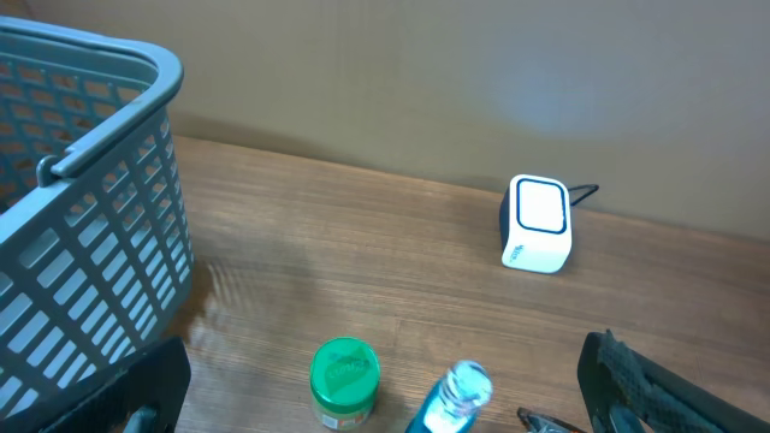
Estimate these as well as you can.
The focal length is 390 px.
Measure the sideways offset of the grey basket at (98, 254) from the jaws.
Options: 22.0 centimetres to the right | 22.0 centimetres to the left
22.0 centimetres to the left

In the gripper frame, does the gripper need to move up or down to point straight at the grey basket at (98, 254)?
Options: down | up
down

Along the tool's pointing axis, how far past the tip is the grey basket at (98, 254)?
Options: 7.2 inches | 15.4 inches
7.2 inches

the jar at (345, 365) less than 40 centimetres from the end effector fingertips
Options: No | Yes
Yes

